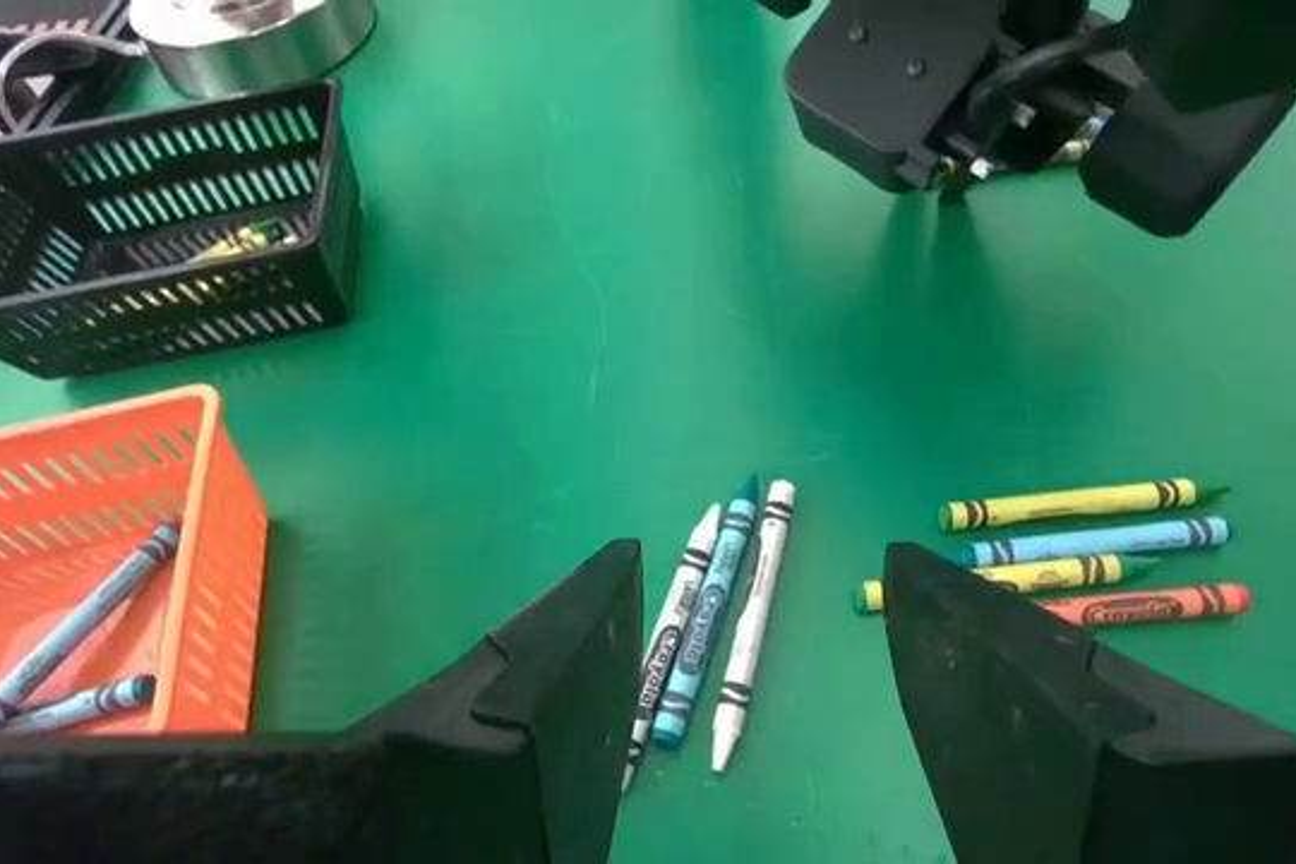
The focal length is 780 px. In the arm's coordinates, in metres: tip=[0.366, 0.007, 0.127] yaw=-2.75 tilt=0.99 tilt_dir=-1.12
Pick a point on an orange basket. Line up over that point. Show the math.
Orange basket: pixel (51, 490)
Going straight down, the gripper lands at: (779, 787)
Offset right in the picture ≈ -0.230 m
Offset up in the picture ≈ 0.086 m
Picture right, in the arm's axes = (cos(yaw), sin(yaw)) = (cos(-2.75), sin(-2.75)) = (-0.924, -0.382)
Picture up, in the arm's axes = (-sin(yaw), cos(yaw)) = (0.382, -0.924)
Move = offset right × picture right + offset up × picture up = -0.230 × (-0.924, -0.382) + 0.086 × (0.382, -0.924) = (0.245, 0.008) m
Goal = tip + move = (0.366, 0.007) + (0.245, 0.008) = (0.611, 0.015) m
Length of the move = √(0.245² + 0.008²) = 0.245 m
Already lined up (within 0.02 m)? 0.245 ≥ 0.02, so no
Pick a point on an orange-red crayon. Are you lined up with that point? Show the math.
Orange-red crayon: pixel (1203, 601)
Going straight down, the gripper lands at: (779, 787)
Offset right in the picture ≈ 0.127 m
Offset up in the picture ≈ 0.046 m
Picture right, in the arm's axes = (cos(yaw), sin(yaw)) = (cos(-2.75), sin(-2.75)) = (-0.924, -0.382)
Picture up, in the arm's axes = (-sin(yaw), cos(yaw)) = (0.382, -0.924)
Move = offset right × picture right + offset up × picture up = 0.127 × (-0.924, -0.382) + 0.046 × (0.382, -0.924) = (-0.100, -0.091) m
Goal = tip + move = (0.366, 0.007) + (-0.100, -0.091) = (0.266, -0.084) m
Length of the move = √((-0.100)² + (-0.091)²) = 0.135 m
Lined up (within 0.02 m)? 0.135 ≥ 0.02, so no
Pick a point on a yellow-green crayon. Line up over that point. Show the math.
Yellow-green crayon: pixel (1165, 493)
Going straight down, the gripper lands at: (779, 787)
Offset right in the picture ≈ 0.128 m
Offset up in the picture ≈ 0.081 m
Picture right, in the arm's axes = (cos(yaw), sin(yaw)) = (cos(-2.75), sin(-2.75)) = (-0.924, -0.382)
Picture up, in the arm's axes = (-sin(yaw), cos(yaw)) = (0.382, -0.924)
Move = offset right × picture right + offset up × picture up = 0.128 × (-0.924, -0.382) + 0.081 × (0.382, -0.924) = (-0.087, -0.124) m
Goal = tip + move = (0.366, 0.007) + (-0.087, -0.124) = (0.279, -0.117) m
Length of the move = √((-0.087)² + (-0.124)²) = 0.151 m
Already lined up (within 0.02 m)? 0.151 ≥ 0.02, so no
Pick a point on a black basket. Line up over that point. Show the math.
Black basket: pixel (147, 241)
Going straight down, the gripper lands at: (779, 787)
Offset right in the picture ≈ -0.279 m
Offset up in the picture ≈ 0.241 m
Picture right, in the arm's axes = (cos(yaw), sin(yaw)) = (cos(-2.75), sin(-2.75)) = (-0.924, -0.382)
Picture up, in the arm's axes = (-sin(yaw), cos(yaw)) = (0.382, -0.924)
Move = offset right × picture right + offset up × picture up = -0.279 × (-0.924, -0.382) + 0.241 × (0.382, -0.924) = (0.350, -0.116) m
Goal = tip + move = (0.366, 0.007) + (0.350, -0.116) = (0.716, -0.109) m
Length of the move = √(0.350² + (-0.116)²) = 0.369 m
Already lined up (within 0.02 m)? 0.369 ≥ 0.02, so no
